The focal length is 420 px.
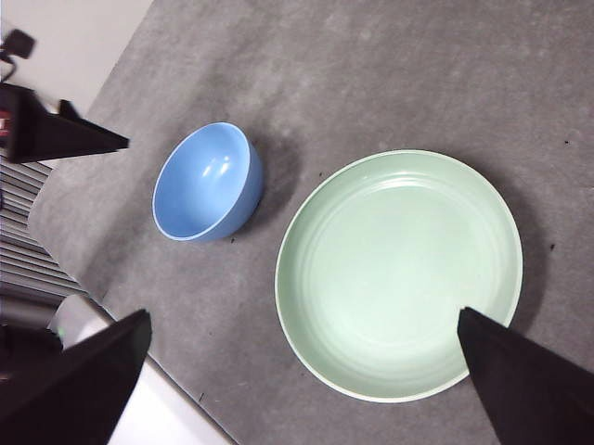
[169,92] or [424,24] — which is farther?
[169,92]

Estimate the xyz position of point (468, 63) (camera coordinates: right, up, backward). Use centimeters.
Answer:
(14.9, 14.4, -38.4)

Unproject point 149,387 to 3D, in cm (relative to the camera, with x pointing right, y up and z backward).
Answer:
(-16.3, -17.6, -44.3)

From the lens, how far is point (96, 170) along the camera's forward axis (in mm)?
676

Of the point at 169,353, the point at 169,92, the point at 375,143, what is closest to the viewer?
the point at 375,143

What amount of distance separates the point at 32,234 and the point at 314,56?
55.7cm

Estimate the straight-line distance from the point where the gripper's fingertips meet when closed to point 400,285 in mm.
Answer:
227

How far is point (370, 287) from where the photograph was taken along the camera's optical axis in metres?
0.347

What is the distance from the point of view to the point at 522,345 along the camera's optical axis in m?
0.096

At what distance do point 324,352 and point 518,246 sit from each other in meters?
0.166

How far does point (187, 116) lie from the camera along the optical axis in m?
0.596

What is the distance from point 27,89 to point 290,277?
0.257 metres

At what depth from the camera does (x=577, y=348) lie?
26.6cm

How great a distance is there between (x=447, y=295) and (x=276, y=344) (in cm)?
16.0

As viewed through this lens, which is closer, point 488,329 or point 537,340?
point 488,329

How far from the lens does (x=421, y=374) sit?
0.976 ft

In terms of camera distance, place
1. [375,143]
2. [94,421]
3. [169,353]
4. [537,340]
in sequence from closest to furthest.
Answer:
[94,421], [537,340], [375,143], [169,353]

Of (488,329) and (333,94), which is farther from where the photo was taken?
(333,94)

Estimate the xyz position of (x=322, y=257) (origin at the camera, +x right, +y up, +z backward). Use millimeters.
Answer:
(16, -33, -378)

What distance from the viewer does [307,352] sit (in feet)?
1.112

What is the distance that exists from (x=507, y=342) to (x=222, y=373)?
1.142 feet

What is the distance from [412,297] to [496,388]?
0.230 metres

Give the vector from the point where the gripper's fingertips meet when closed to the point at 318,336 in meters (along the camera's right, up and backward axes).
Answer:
(0.011, -0.066, -0.223)

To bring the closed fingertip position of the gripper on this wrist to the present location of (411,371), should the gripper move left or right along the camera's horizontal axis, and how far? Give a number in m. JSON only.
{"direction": "right", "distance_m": 0.076}

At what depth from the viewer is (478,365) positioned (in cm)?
11.0

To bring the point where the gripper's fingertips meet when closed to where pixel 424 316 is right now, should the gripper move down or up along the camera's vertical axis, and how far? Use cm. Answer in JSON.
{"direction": "down", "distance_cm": 4.3}

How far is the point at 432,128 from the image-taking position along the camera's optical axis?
37.9cm
